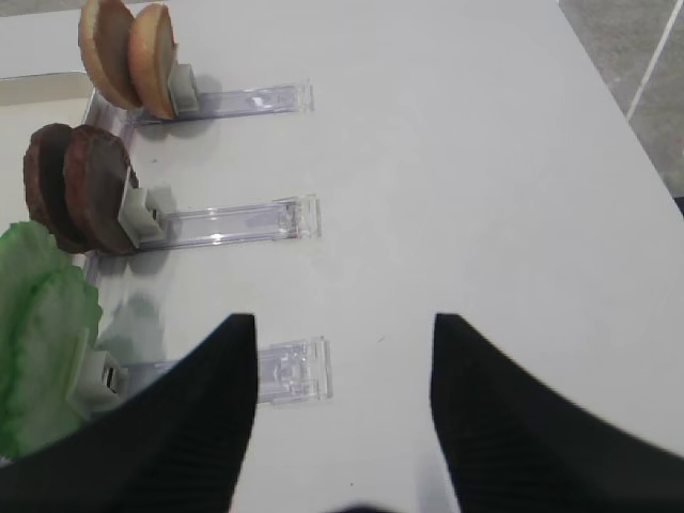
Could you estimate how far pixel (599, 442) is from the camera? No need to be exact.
3 inches

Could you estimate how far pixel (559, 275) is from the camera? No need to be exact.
15 inches

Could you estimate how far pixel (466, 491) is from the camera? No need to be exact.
4 inches

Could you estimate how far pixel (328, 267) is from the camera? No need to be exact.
15 inches

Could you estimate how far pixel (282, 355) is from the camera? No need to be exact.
14 inches

